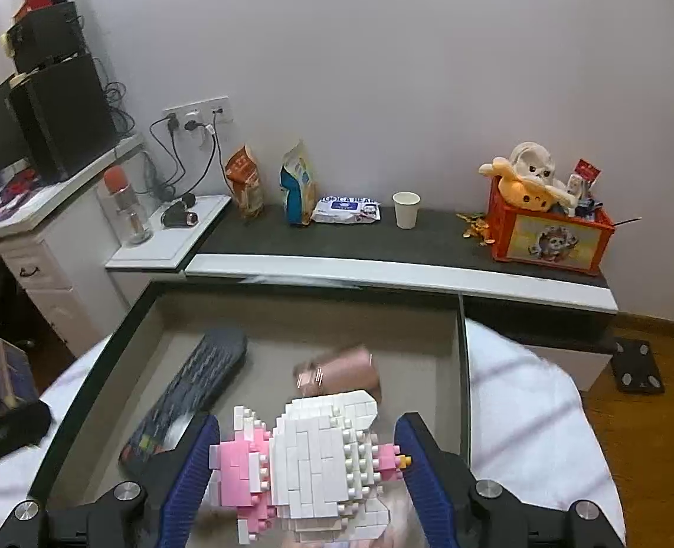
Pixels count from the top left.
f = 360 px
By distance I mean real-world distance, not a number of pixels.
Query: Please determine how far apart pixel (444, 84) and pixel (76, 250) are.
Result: about 112.1 cm
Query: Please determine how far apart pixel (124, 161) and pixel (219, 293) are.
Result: about 103.3 cm
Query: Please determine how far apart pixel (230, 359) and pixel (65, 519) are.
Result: about 23.2 cm
